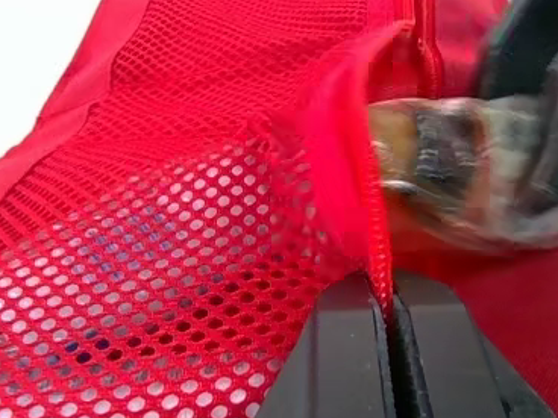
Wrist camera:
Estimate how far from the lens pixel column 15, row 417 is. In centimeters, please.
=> 11.0 centimeters
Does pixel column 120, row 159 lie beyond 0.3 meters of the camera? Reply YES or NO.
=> NO
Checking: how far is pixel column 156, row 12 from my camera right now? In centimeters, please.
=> 23.6 centimeters
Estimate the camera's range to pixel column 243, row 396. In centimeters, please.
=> 9.9 centimeters
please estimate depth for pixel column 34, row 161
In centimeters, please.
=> 17.5 centimeters
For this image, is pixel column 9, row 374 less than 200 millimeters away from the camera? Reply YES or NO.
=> YES
